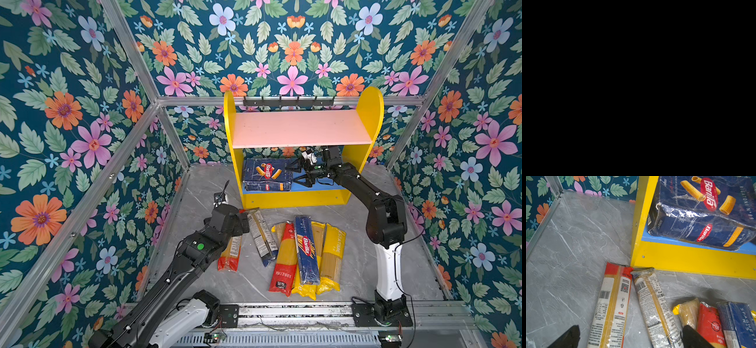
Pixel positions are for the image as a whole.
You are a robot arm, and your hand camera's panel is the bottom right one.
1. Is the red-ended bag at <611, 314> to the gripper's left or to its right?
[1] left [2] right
1
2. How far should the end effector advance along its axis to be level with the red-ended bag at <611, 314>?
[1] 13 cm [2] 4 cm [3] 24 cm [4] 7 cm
1
